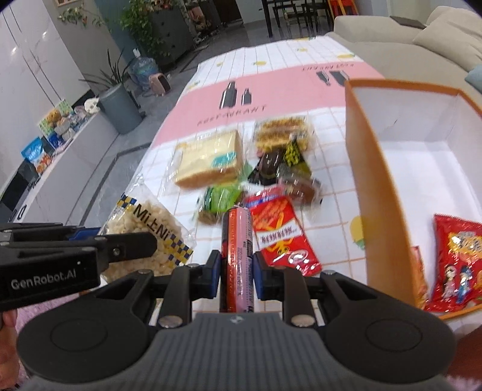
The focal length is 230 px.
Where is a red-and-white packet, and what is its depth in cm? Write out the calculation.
Location: (283, 243)
Opposite edges: (259, 246), (301, 226)
Apparent size = √((301 − 259)² + (246 − 226)²) = 47 px
True size ≈ 5.6 cm
Depth = focal length × true size ÷ apparent size = 230 × 5.6 ÷ 47 = 27.4 cm
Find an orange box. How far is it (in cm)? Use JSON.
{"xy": [414, 137], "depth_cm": 27.9}
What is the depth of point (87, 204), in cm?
122.9
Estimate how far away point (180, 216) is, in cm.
34.2
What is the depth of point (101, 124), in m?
1.537
